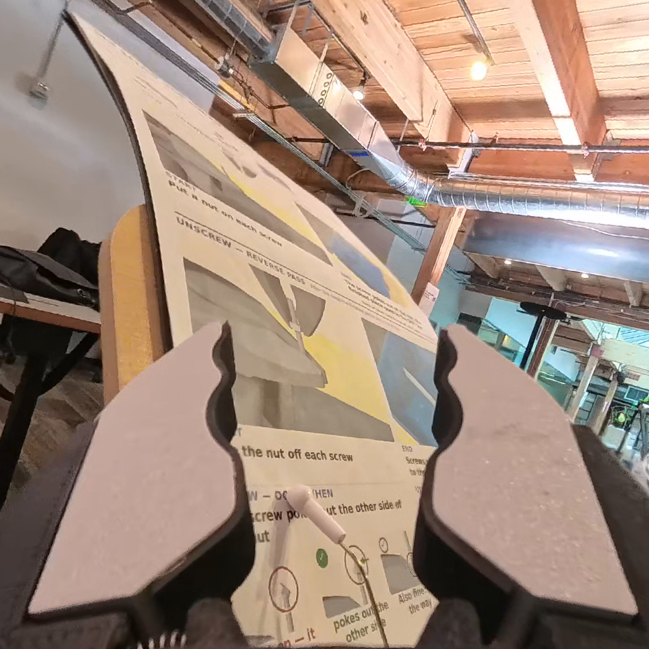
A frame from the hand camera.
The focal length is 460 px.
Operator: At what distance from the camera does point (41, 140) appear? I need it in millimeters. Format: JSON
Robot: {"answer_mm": 3865}
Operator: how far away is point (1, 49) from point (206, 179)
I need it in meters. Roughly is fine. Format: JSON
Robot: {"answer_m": 4.45}
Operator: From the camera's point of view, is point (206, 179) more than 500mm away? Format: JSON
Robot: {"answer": false}
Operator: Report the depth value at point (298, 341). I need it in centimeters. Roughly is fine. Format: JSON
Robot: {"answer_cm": 22}
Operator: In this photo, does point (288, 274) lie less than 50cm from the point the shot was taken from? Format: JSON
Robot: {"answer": true}
